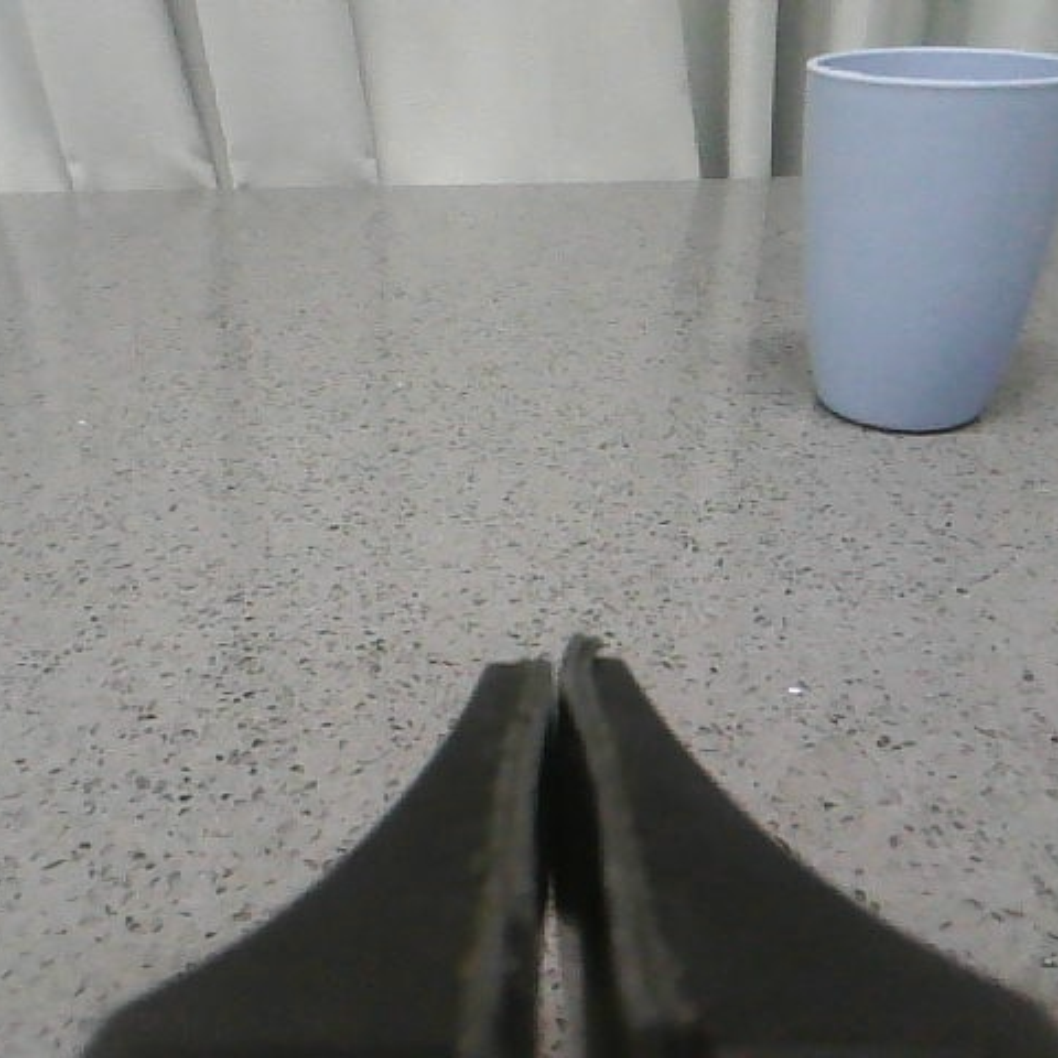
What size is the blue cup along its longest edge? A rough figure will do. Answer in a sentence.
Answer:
In the real world, the longest dimension of the blue cup is about 5 inches.
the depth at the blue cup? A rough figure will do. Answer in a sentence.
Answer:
The image puts the blue cup at a depth of 11 inches.
